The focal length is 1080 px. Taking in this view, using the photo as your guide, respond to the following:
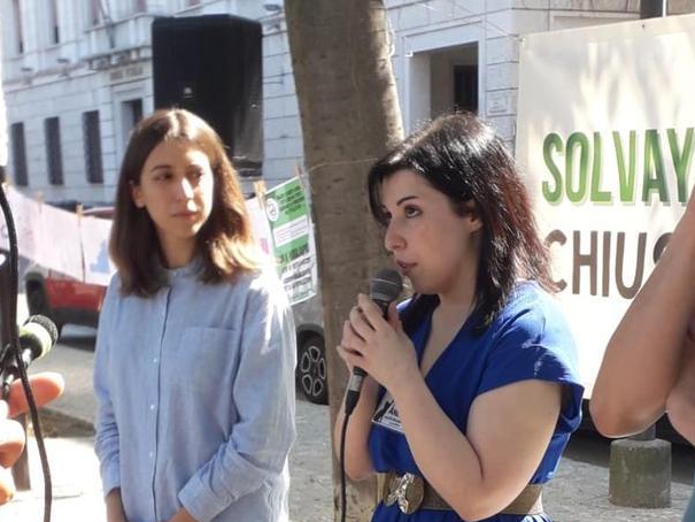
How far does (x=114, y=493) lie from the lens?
299cm

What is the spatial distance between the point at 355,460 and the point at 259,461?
1.45 feet

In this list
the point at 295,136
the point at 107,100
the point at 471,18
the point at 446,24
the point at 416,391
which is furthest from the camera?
the point at 107,100

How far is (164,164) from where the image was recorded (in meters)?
2.97

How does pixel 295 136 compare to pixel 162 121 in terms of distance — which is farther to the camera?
pixel 295 136

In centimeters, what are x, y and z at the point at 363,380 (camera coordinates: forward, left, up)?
(240, -3, -26)

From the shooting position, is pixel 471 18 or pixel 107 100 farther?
pixel 107 100

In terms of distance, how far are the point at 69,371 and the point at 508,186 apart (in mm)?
9972

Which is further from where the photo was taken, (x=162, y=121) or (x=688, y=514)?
(x=162, y=121)

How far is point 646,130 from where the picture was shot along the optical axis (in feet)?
13.5

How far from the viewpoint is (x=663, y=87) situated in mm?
4029

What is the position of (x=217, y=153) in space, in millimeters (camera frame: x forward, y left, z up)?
(3101, 375, 310)

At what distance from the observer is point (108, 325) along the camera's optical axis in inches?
121

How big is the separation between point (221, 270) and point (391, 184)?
72 cm

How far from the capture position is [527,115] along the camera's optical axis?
446cm

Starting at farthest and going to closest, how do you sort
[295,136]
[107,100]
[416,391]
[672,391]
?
[107,100]
[295,136]
[416,391]
[672,391]

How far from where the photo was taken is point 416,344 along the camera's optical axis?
7.86 ft

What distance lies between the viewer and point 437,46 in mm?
12944

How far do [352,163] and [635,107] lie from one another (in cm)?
118

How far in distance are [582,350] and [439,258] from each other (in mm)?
2104

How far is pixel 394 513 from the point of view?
229 cm

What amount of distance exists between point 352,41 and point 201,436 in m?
1.51

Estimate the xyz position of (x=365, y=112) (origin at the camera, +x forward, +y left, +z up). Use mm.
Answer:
(3676, -61, 506)
